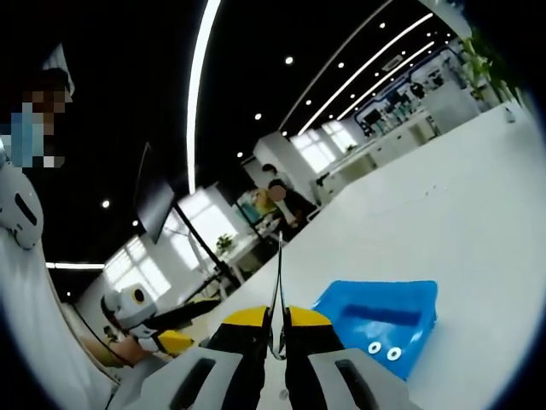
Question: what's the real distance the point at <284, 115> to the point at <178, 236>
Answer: 12.6 feet.

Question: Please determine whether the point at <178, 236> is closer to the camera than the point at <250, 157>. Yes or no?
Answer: Yes.

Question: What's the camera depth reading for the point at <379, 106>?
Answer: 12.9 feet.

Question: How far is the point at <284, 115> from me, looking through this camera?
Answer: 12.6 feet.

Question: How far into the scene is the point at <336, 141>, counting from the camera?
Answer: 17.9 feet.

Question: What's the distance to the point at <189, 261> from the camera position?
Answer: 12.4 feet.

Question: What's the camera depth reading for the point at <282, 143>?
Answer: 13.6 feet.

